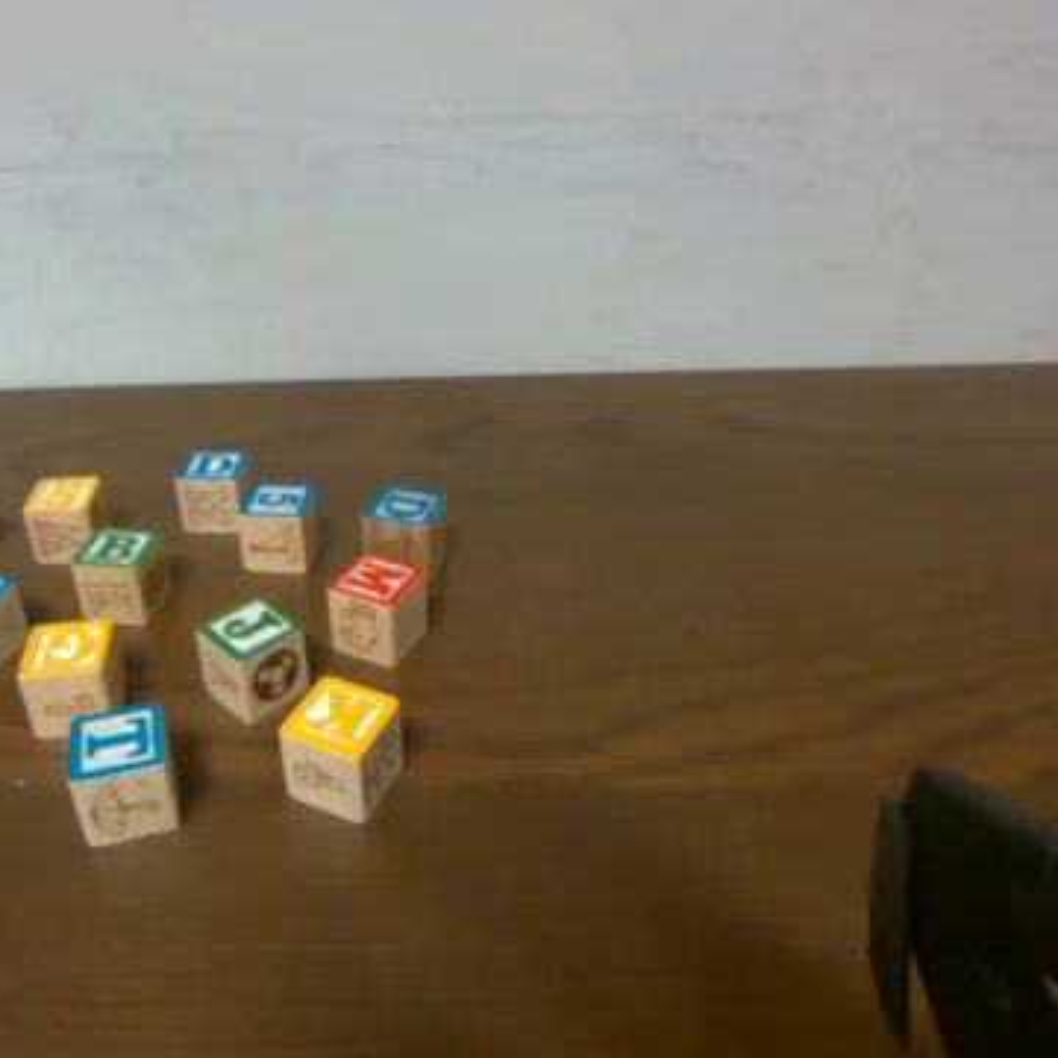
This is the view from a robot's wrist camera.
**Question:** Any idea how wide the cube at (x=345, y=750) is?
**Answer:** That'd be about 4.1 cm.

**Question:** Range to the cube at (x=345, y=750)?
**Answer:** The cube at (x=345, y=750) sits about 29.6 cm away.

